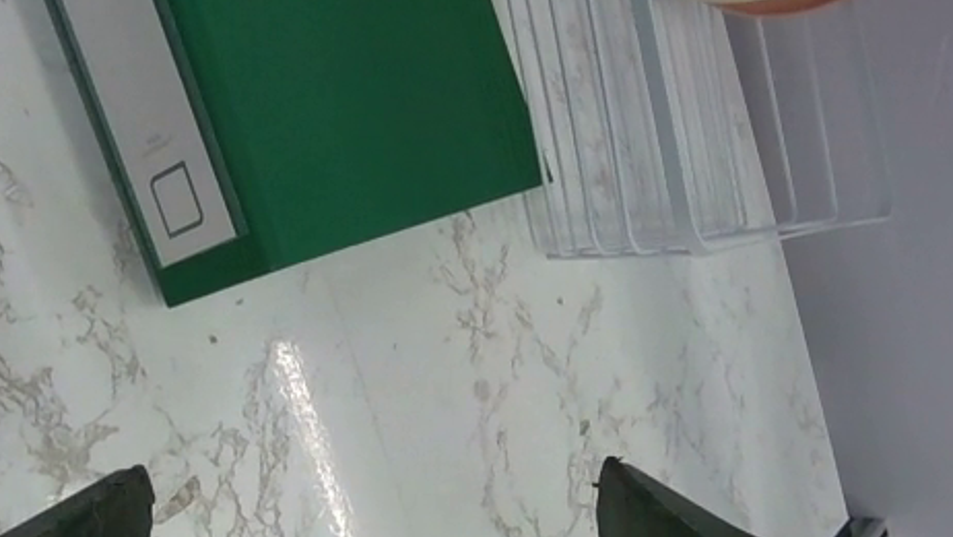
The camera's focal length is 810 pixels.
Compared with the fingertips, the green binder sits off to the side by 0.019 m left.
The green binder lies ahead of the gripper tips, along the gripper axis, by 0.257 m.
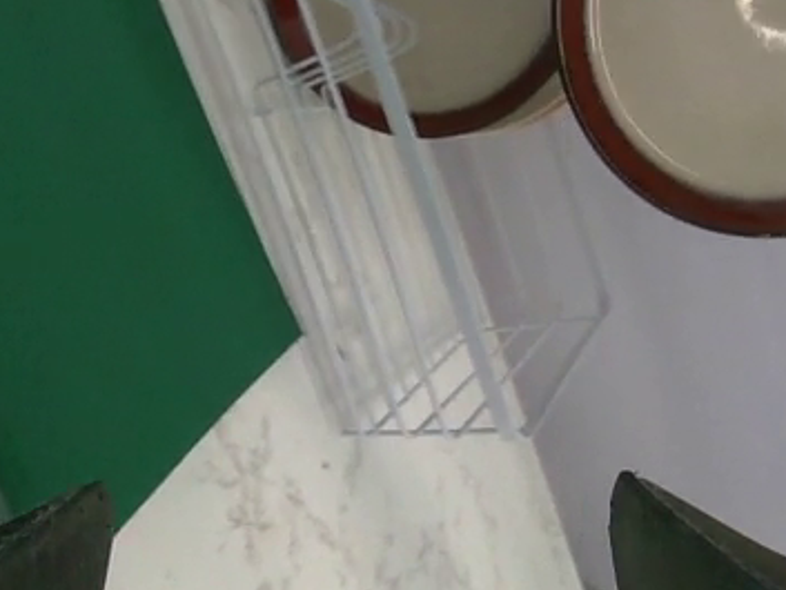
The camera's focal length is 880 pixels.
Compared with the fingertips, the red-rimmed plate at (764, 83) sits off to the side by 0.179 m right.
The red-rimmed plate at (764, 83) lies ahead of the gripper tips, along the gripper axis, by 0.266 m.
